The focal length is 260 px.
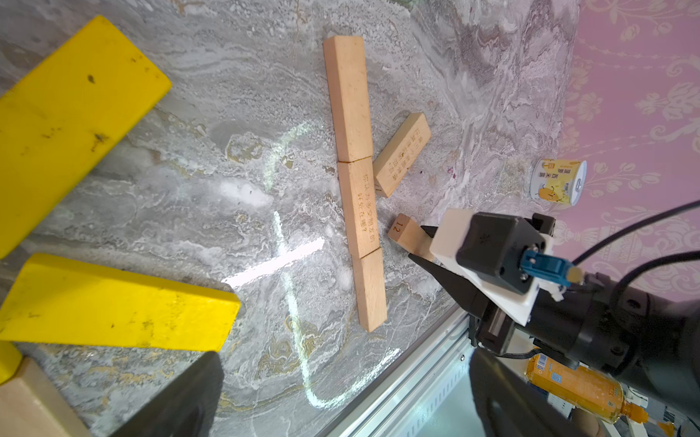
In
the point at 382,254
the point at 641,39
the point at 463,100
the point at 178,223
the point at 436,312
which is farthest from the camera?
the point at 641,39

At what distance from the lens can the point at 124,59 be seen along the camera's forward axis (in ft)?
0.332

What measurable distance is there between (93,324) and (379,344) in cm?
23.7

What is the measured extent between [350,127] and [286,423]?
0.231 meters

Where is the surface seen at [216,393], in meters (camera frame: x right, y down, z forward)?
(-0.048, 0.059, 0.092)

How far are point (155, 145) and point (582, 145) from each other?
29.57 inches

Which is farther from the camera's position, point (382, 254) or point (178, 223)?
point (382, 254)

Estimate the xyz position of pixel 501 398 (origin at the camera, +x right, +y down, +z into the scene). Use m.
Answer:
(0.045, 0.051, 0.078)

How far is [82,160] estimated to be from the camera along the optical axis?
100 mm

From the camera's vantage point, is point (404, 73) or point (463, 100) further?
point (463, 100)

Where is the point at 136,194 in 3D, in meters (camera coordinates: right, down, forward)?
(-0.105, -0.011, 0.124)

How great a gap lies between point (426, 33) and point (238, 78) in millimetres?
178

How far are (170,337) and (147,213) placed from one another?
0.202 feet

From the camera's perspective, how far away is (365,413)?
288 millimetres

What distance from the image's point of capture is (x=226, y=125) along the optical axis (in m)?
0.143

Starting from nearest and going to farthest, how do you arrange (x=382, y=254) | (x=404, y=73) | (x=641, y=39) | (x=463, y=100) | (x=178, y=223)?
(x=178, y=223) < (x=404, y=73) < (x=382, y=254) < (x=463, y=100) < (x=641, y=39)

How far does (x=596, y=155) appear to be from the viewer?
0.551 metres

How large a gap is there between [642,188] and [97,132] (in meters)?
0.800

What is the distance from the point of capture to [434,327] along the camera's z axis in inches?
13.80

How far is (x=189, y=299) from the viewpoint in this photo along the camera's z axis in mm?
136

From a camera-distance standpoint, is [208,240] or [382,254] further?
[382,254]

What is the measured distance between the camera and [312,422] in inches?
9.35

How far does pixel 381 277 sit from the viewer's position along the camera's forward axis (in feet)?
0.773
